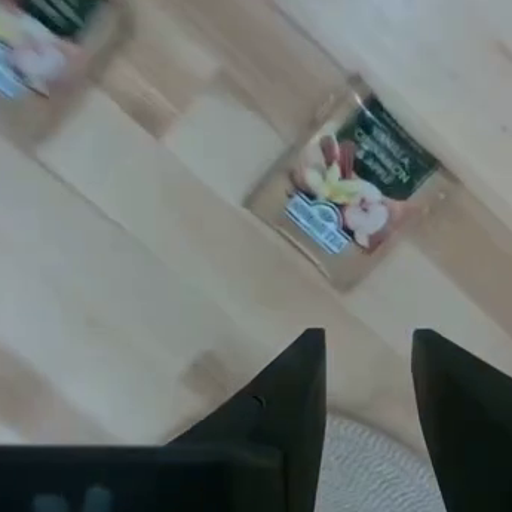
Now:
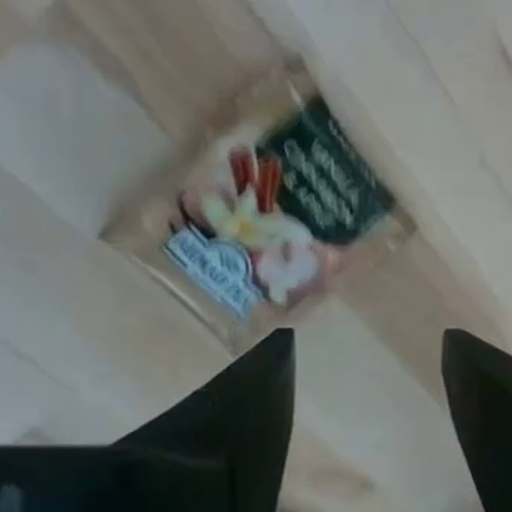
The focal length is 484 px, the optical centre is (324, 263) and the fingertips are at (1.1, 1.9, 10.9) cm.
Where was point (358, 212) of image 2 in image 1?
[411, 172]
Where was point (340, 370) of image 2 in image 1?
[416, 301]
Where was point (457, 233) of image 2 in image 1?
[493, 183]
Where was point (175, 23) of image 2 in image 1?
[282, 68]
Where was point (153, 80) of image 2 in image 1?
[272, 104]
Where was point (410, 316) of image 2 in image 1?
[466, 253]
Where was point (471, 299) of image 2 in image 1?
out of view
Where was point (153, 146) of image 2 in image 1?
[274, 147]
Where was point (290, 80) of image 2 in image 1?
[353, 90]
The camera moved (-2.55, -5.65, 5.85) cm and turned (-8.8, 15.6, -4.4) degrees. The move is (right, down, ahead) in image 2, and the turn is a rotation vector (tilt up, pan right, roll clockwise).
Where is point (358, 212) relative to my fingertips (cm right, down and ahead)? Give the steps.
In image 1: (411, 172)
Lens distortion: small
Without the rotation = (411, 172) rotated by (8.8, -15.6, 4.4) degrees = (289, 96)
Disparity in y = 96 - 212 = -116 px
Pixels from centre = 96 - 263 = -167 px
Depth = (focal length * move down - pixels from centre * move ahead) / disparity = (484 * (-5.65) - (-167) * 5.85) / (-116) = (-2734.6 - (-976.95)) / (-116) = -1757.65 / (-116) = 15.2 cm
Right of the camera = (x - centre x) * depth / focal length = (358 - 324) * 15.2 / 484 = 1.1 cm
Down from the camera = (y - centre y) * depth / focal length = (212 - 263) * 15.2 / 484 = -1.6 cm
From the fingertips = (right, down, depth) - fingertips = (1.1, -1.6, 15.2) - (1.1, 1.9, 10.9) = (0.0, -3.5, 4.3) cm
Between the fingers? no
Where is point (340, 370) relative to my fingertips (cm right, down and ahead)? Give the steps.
In image 1: (416, 301)
Lens distortion: small
Without the rotation = (416, 301) rotated by (8.8, -15.6, 4.4) degrees = (283, 228)
Disparity in y = 228 - 370 = -142 px
Pixels from centre = 228 - 263 = -35 px
Depth = (focal length * move down - pixels from centre * move ahead) / disparity = (484 * (-5.65) - (-35) * 5.85) / (-142) = (-2734.6 - (-204.75)) / (-142) = -2529.85 / (-142) = 17.8 cm
Right of the camera = (x - centre x) * depth / focal length = (340 - 324) * 17.8 / 484 = 0.6 cm
Down from the camera = (y - centre y) * depth / focal length = (370 - 263) * 17.8 / 484 = 3.9 cm
From the fingertips = (right, down, depth) - fingertips = (0.6, 3.9, 17.8) - (1.1, 1.9, 10.9) = (-0.5, 2.0, 6.9) cm
Between the fingers? no
